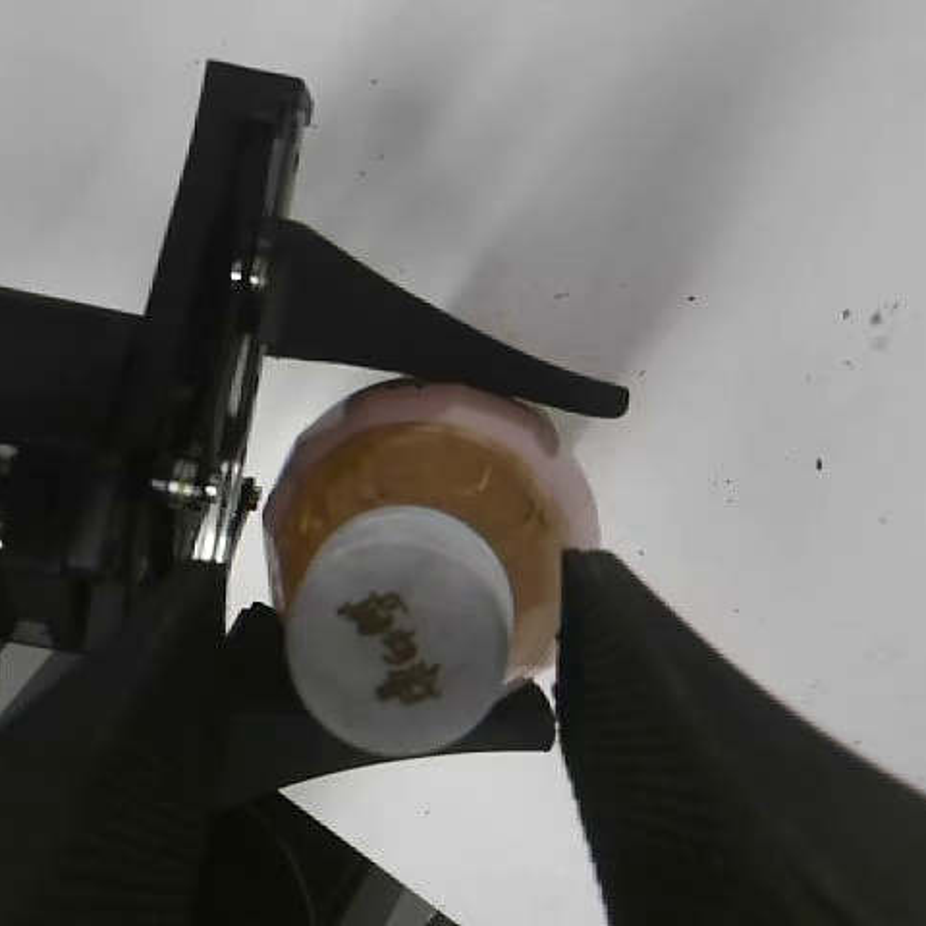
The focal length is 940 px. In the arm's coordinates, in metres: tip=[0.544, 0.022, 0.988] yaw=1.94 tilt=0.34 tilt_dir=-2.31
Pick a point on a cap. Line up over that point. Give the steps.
Cap: at (400, 631)
Going straight down, the gripper lands at: (394, 625)
Error right in the picture ≈ 0.003 m
Error up in the picture ≈ 0.004 m
Picture right, in the arm's axes = (cos(yaw), sin(yaw)) = (cos(1.94), sin(1.94)) = (-0.361, 0.933)
Picture up, in the arm's axes = (-sin(yaw), cos(yaw)) = (-0.933, -0.361)
Move = error right * picture right + error up * picture up = 0.003 * (-0.361, 0.933) + 0.004 * (-0.933, -0.361) = (-0.005, 0.001) m
New position = tip + move = (0.544, 0.022) + (-0.005, 0.001) = (0.539, 0.023) m
Length of the move = sqrt((-0.005)^2 + 0.001^2) = 0.005 m
Lined up before moving (within 0.02 m)? 0.005 < 0.02, so yes
